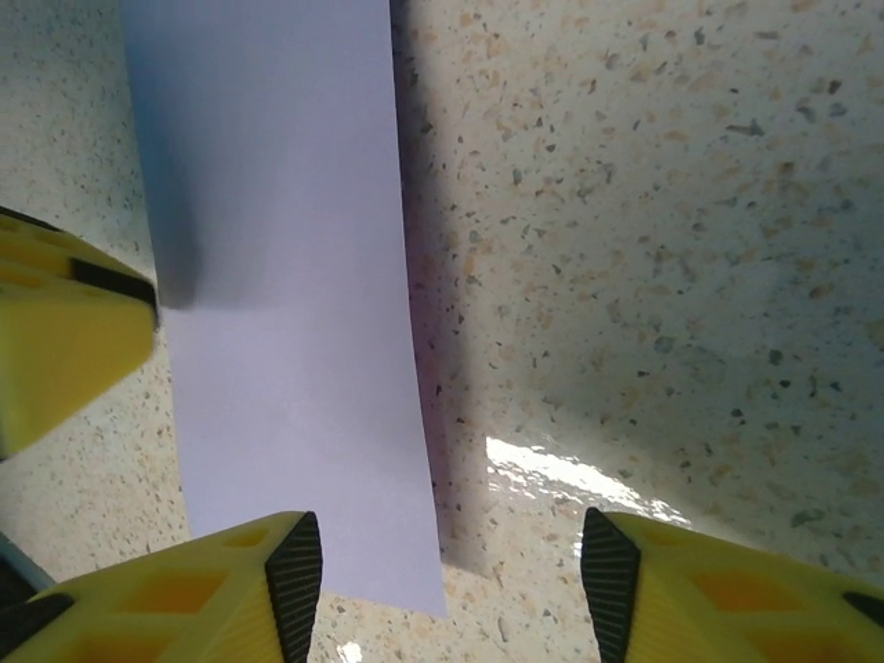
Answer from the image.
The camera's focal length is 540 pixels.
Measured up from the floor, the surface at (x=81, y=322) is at 5 cm.
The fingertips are 3 cm off the floor.
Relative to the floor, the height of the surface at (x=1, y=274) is 6 cm.
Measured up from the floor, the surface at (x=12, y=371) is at 7 cm.
